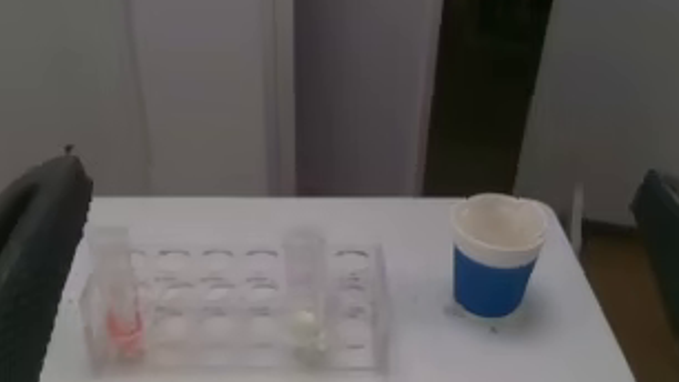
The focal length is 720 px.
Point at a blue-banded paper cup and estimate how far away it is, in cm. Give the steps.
Position in the image: (500, 223)
Endpoints: (500, 196), (500, 316)
Size in the image = 316 - 196 = 120 px
Physical size ≈ 10.2 cm
Distance from the camera = focal length · physical size / size in the image = 720 · 10.2 / 120 = 61.2 cm
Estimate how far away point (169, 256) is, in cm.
60.4
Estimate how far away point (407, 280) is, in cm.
66.7
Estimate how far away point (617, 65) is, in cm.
159.5
